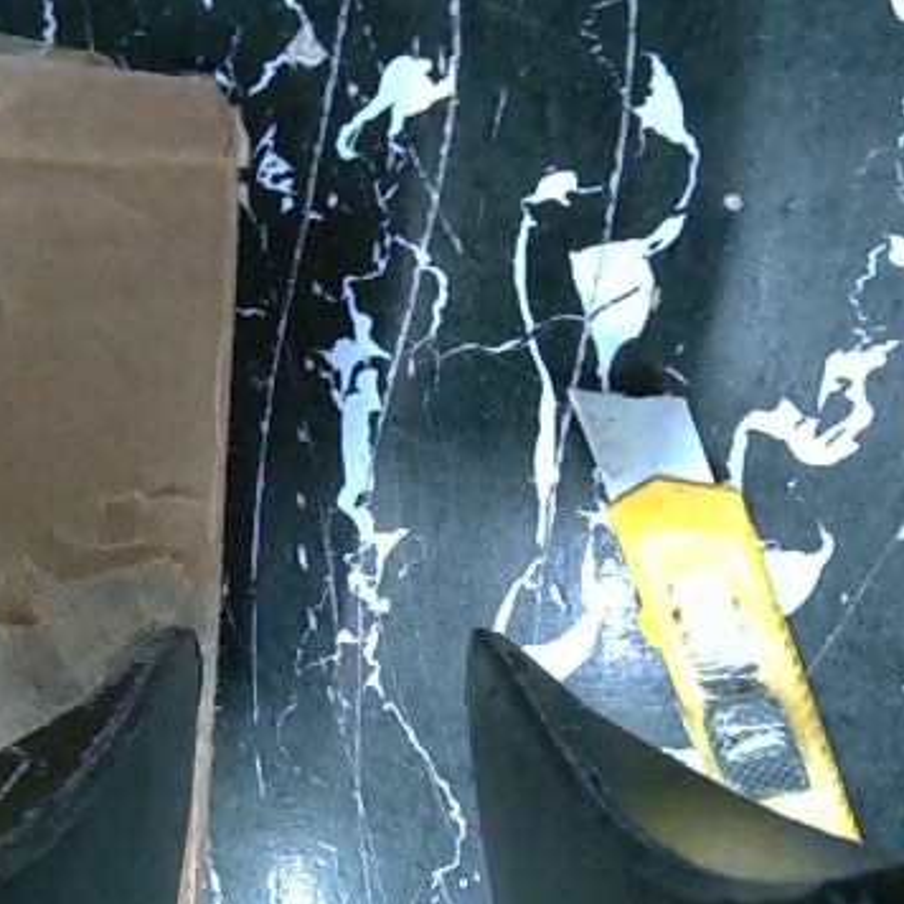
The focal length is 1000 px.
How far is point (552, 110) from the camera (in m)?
0.16
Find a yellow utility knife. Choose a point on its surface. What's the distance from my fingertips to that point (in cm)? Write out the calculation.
Where the fingertips would meet: pixel (335, 663), depth ≈ 14.9 cm
Yellow utility knife: pixel (707, 605), depth ≈ 17.9 cm
Ahead = object depth - fingertip depth = 17.9 - 14.9 = 3.0 cm
Right of the fingertips ≈ 6.6 cm
Down from the fingertips ≈ -0.6 cm
Total distance = √(ahead² + right² + down²) = √(3.0² + 6.6² + (-0.6)²) = 7.3 cm
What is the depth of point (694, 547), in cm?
17.4
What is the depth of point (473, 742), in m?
0.15
